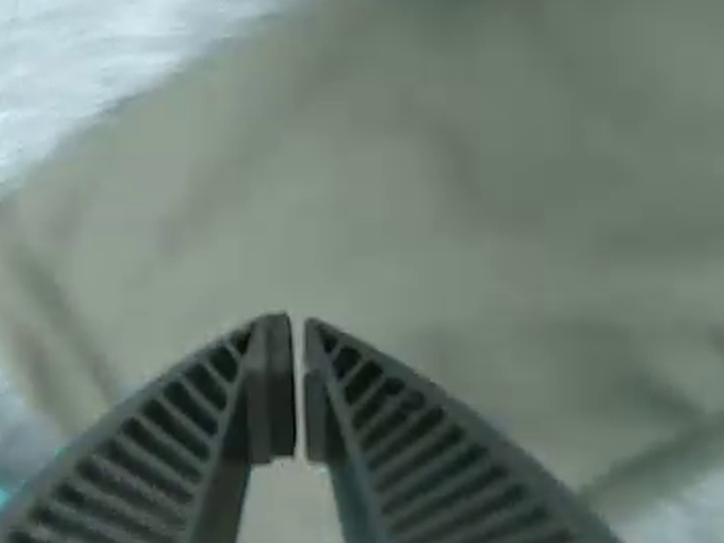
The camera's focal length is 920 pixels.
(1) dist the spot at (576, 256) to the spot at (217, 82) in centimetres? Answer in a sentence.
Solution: distance from the spot at (576, 256) to the spot at (217, 82) is roughly 10.3 cm
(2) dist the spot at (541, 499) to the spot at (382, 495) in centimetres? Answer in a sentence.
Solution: distance from the spot at (541, 499) to the spot at (382, 495) is roughly 1.7 cm
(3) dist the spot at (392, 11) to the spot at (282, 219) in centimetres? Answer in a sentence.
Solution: distance from the spot at (392, 11) to the spot at (282, 219) is roughly 6.1 cm
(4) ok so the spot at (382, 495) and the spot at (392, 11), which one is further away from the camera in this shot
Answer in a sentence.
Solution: Between the spot at (392, 11) and the spot at (382, 495), the one that lies farther from the camera is the spot at (392, 11).
